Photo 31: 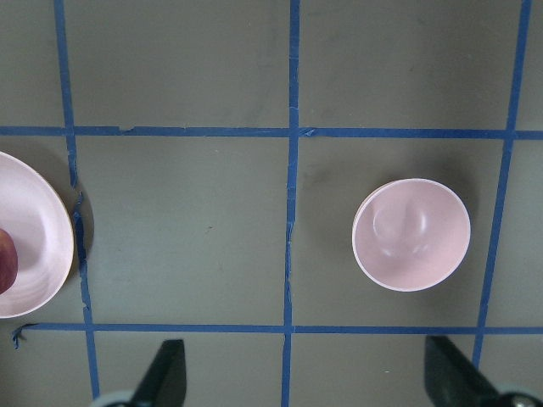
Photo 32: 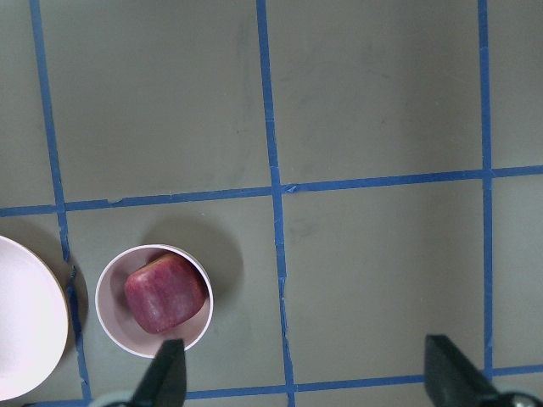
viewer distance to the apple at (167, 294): 0.38 metres.
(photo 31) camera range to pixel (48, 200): 0.43 metres.
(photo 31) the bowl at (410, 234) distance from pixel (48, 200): 0.40 metres.
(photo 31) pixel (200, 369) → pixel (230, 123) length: 0.30 metres.
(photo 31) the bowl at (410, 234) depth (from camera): 0.45 metres.
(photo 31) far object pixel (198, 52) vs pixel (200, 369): Pixel (200, 369).
